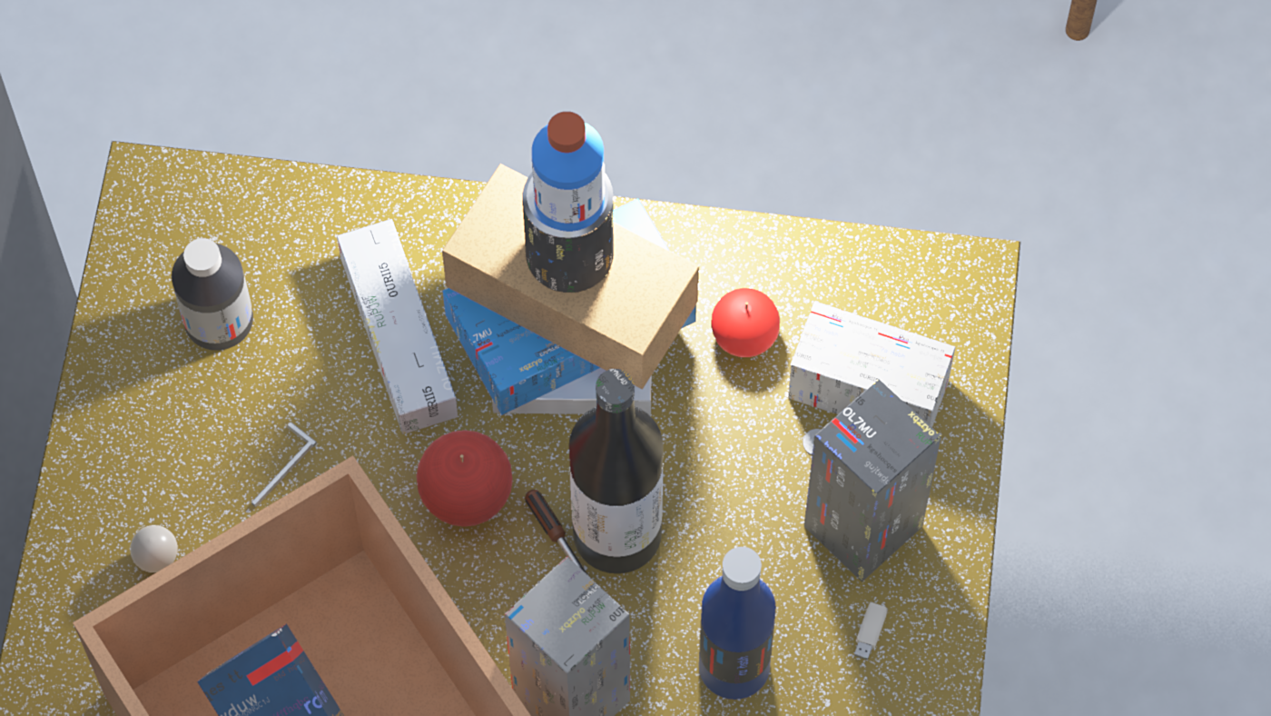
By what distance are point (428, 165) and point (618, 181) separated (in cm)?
21.3

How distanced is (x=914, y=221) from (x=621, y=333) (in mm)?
996

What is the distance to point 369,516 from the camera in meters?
2.75

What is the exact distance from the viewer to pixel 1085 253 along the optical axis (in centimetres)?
372.4

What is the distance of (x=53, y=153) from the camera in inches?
148.72

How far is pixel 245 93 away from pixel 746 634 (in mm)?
1333

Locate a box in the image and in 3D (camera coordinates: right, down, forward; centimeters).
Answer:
(583,321), at (-4.3, -3.1, 281.2)

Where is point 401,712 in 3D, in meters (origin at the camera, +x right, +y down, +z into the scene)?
(-0.195, 0.296, 2.823)

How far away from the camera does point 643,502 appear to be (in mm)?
2754

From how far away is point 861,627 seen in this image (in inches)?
112.24

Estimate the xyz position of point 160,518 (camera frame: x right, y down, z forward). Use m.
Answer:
(-0.407, 0.137, 2.900)

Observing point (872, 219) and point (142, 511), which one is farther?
point (872, 219)

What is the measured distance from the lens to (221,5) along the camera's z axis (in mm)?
3858

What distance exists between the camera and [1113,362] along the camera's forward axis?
3.67 metres

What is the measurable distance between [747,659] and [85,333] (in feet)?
2.21

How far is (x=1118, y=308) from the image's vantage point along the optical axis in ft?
12.12

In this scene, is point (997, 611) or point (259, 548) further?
point (997, 611)

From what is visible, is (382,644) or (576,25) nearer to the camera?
(382,644)
